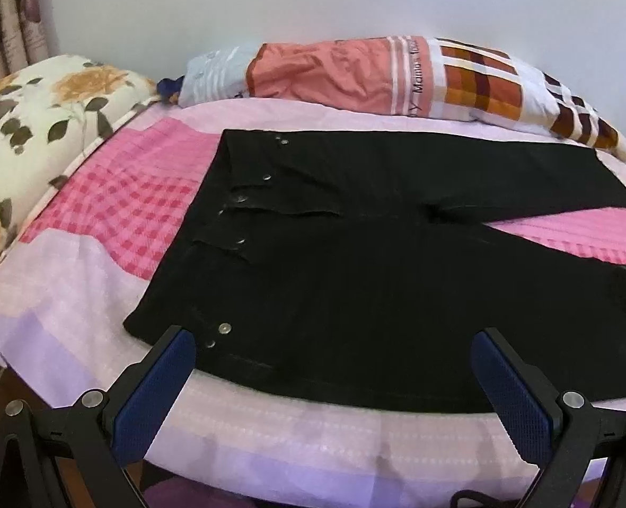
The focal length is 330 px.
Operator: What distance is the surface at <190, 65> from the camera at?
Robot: Somewhere near 0.581 metres.
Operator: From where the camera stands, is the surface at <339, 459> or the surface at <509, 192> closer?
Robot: Looks like the surface at <339, 459>.
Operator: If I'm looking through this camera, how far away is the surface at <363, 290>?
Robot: Looks like 0.285 metres.
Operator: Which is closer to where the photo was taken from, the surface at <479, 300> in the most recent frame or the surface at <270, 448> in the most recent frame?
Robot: The surface at <270, 448> in the most recent frame is closest.
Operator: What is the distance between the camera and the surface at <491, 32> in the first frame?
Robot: Looks like 0.508 metres.
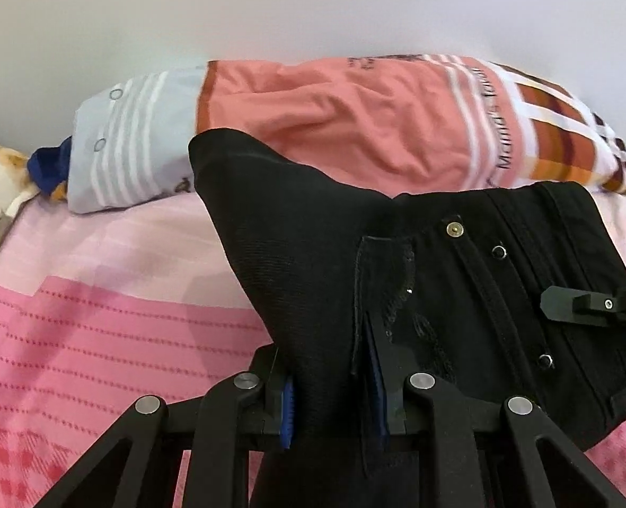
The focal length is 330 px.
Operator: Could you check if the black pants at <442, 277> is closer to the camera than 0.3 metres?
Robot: Yes.
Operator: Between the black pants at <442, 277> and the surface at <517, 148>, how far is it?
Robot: It's about 0.252 metres.
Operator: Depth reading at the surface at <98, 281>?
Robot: Its depth is about 0.219 metres.
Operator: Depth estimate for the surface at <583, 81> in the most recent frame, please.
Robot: Roughly 0.376 metres from the viewpoint.
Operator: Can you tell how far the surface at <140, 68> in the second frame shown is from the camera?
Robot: Looks like 0.331 metres.
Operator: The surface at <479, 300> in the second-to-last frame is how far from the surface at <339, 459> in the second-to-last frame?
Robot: Somewhere around 0.190 metres.
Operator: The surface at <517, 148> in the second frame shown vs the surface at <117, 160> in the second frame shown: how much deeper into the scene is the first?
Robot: 0.045 metres farther.
